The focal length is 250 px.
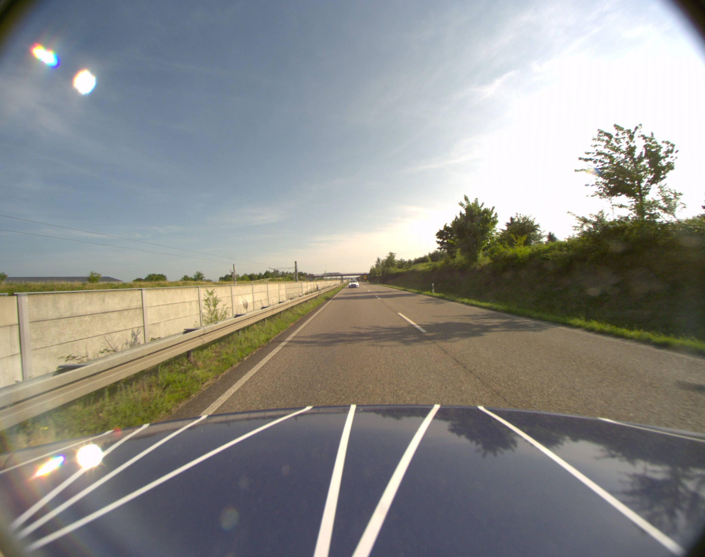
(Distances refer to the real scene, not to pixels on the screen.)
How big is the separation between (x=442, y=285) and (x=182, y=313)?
928 inches

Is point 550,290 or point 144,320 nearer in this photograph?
point 550,290

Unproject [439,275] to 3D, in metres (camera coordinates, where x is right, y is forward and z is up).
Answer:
(11.01, 31.80, 0.70)

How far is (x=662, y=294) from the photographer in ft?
26.0

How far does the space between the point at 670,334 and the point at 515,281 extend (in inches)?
383

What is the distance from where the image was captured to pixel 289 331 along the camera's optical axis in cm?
827

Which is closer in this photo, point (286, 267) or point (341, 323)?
point (341, 323)

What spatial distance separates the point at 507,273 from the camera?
58.9 feet

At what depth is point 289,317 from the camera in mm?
11031

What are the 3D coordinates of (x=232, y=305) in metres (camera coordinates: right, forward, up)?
(-11.57, 23.66, -2.25)

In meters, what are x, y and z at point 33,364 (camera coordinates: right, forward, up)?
(-11.64, 9.01, -3.04)

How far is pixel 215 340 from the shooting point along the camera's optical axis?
5.08m

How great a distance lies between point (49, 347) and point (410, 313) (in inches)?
568

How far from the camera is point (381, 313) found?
11.8m

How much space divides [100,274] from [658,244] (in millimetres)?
77921

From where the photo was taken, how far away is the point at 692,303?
705cm

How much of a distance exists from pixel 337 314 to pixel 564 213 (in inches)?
484

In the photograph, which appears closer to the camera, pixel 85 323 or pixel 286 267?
pixel 85 323

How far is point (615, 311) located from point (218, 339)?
12.4 meters

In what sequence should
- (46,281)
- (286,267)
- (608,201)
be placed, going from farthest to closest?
(286,267)
(46,281)
(608,201)

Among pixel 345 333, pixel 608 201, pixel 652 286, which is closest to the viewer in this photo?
pixel 345 333

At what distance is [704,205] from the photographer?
117 feet

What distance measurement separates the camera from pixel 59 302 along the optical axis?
9.89 m
